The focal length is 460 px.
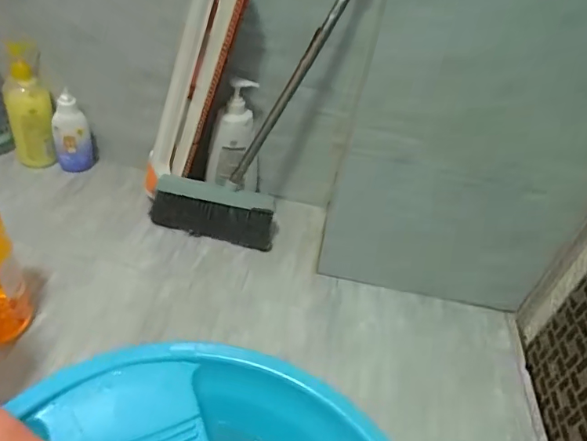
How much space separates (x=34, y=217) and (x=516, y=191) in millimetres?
860

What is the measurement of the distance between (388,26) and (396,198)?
0.262m

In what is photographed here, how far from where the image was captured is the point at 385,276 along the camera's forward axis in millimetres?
858

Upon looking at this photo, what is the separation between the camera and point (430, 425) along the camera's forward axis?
0.672m

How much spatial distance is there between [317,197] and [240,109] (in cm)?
27.7

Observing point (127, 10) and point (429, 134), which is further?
point (127, 10)

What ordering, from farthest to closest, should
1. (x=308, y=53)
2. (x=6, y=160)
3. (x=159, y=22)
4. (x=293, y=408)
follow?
(x=6, y=160) → (x=159, y=22) → (x=308, y=53) → (x=293, y=408)

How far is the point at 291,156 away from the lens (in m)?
0.992

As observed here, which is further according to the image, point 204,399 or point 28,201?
point 28,201

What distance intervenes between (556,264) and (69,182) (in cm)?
92.4

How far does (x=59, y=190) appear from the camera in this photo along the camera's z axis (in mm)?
946

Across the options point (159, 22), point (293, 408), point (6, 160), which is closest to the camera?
point (293, 408)

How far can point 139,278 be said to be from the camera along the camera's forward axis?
30.92 inches

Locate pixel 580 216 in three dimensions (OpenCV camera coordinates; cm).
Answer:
(41.5, -0.5, 70.9)

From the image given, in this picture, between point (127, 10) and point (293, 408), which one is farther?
point (127, 10)

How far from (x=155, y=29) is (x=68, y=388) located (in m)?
0.673

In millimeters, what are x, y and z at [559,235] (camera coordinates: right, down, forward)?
(398, 22, 730)

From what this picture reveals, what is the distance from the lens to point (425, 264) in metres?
0.820

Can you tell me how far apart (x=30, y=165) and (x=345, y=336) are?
0.760m

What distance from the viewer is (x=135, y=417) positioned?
490mm

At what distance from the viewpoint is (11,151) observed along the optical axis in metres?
0.977

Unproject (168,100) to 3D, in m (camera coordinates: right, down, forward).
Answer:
(-0.247, -0.238, 0.902)

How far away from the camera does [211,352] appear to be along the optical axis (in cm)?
53.5
